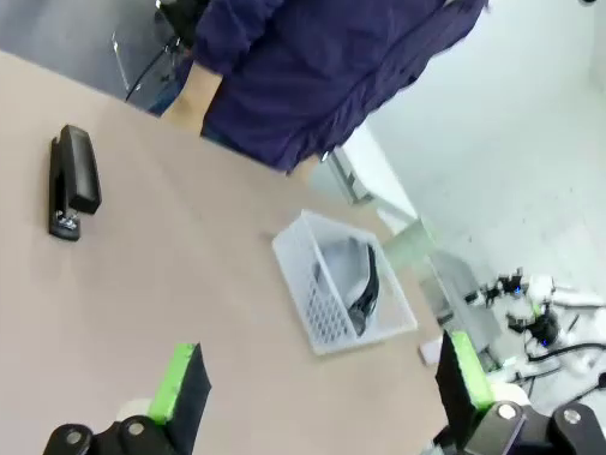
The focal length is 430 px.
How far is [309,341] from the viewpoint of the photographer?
0.623 metres

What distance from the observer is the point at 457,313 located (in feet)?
6.848

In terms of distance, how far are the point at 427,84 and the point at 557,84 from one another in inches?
52.66

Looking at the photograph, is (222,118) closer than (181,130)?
No

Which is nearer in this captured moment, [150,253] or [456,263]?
[150,253]

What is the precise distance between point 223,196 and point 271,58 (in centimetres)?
25.5

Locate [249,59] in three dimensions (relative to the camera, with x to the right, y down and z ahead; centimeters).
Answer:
(-9.3, -29.1, 70.9)

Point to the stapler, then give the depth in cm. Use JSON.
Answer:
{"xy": [71, 178], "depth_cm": 35.5}

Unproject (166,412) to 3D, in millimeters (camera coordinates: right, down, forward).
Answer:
(-34, 47, 99)

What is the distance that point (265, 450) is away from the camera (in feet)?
1.402

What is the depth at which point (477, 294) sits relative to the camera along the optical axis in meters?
2.561

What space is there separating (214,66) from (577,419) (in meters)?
0.692

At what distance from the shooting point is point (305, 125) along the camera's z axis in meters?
0.808

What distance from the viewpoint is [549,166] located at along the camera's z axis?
130.34 inches

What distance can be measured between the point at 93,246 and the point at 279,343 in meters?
0.276

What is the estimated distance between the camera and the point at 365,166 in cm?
167.7

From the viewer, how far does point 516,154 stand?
11.408 ft

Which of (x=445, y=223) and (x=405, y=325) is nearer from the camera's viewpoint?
(x=405, y=325)
